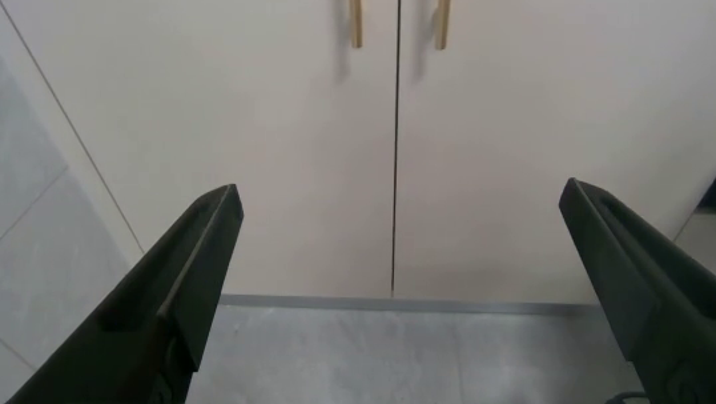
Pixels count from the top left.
What distance is the cabinet doors located at column 405, row 130 from the camera at (inches)? Return JSON. Answer: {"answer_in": 19.1}
Measure the cabinet doors located at column 405, row 130 to pixel column 334, row 260, straight line. Measure in inches. Return JSON. Answer: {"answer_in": 10.0}
What distance is pixel column 334, row 260 from the camera at (inches)? Return JSON. Answer: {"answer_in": 25.6}
Pixel column 197, row 8 is how far from the camera (inches)? Return JSON. Answer: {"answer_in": 16.2}
